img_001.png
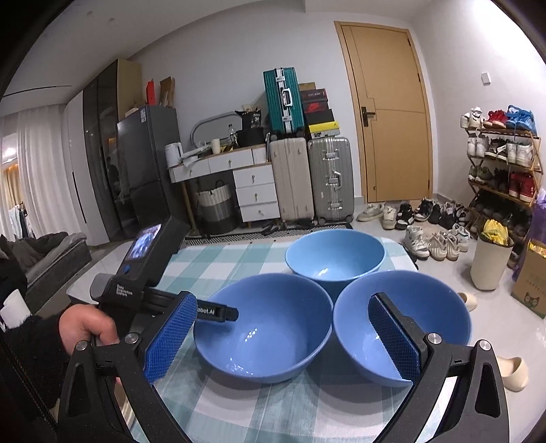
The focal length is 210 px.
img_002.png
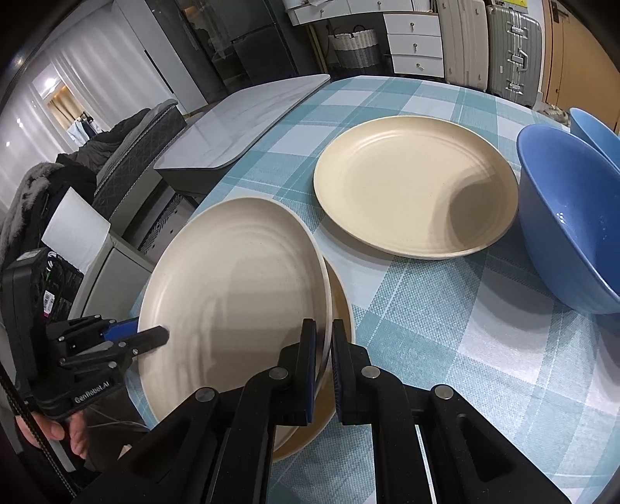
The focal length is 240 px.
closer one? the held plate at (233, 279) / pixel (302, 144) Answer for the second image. held plate at (233, 279)
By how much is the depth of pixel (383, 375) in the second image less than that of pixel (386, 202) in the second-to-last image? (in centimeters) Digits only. 205
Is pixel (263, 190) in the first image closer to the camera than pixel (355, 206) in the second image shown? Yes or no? No
